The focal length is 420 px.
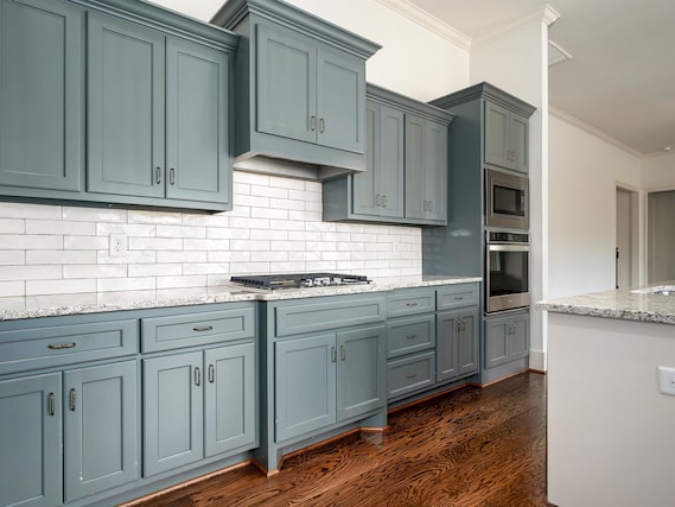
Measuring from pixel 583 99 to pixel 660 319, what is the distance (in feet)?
17.1

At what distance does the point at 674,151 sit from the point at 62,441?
9931 millimetres

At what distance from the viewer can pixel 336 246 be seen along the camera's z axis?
327cm

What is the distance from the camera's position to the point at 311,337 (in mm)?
2274

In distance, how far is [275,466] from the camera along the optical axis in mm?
2130

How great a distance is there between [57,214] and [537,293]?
370 cm

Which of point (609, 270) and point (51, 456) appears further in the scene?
point (609, 270)

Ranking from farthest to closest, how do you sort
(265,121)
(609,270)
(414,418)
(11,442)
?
(609,270) > (414,418) > (265,121) > (11,442)

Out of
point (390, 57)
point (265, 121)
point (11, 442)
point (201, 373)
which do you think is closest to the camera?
point (11, 442)

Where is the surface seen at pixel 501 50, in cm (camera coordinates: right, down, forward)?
(162, -201, 418)

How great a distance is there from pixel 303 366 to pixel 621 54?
4.69 metres

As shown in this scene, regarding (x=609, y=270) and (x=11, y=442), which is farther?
(x=609, y=270)

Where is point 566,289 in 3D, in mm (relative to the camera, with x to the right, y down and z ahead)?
(3224, 502, 5927)

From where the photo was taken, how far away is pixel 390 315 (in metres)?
2.81

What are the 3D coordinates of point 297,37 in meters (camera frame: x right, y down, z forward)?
(-0.23, -1.26, 2.46)

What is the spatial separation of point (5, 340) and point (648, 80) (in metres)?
6.49

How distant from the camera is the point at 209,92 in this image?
231 centimetres

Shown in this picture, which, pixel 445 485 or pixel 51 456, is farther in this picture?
pixel 445 485

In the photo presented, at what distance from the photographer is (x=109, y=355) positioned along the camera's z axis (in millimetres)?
1738

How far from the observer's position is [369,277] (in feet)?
11.5

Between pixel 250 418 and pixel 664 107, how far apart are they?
6862 millimetres

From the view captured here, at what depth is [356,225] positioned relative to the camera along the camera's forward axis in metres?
3.42

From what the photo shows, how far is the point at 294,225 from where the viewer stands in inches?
119
